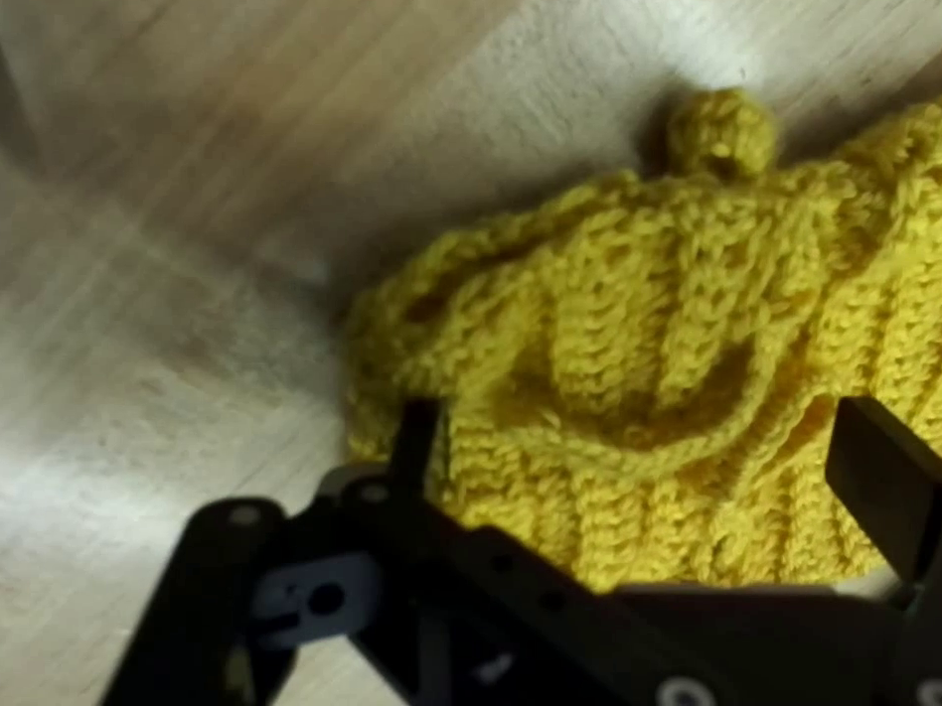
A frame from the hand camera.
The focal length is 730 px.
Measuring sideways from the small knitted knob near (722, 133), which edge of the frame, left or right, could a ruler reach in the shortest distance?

right

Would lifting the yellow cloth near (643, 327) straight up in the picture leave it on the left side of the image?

no

